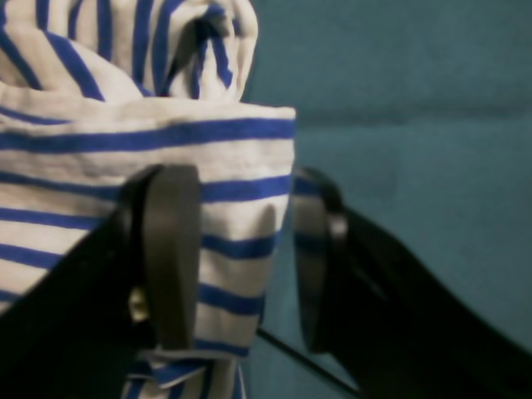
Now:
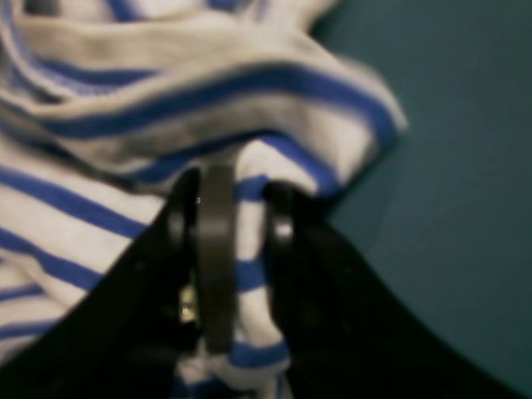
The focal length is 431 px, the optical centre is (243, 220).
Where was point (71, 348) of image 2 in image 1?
on the gripper
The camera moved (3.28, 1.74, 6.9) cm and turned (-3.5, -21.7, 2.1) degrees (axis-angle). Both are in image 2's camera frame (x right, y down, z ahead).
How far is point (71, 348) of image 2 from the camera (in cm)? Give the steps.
Same point in image 1: it moves with the camera, so can't triangulate
Depth ≈ 6.2 cm
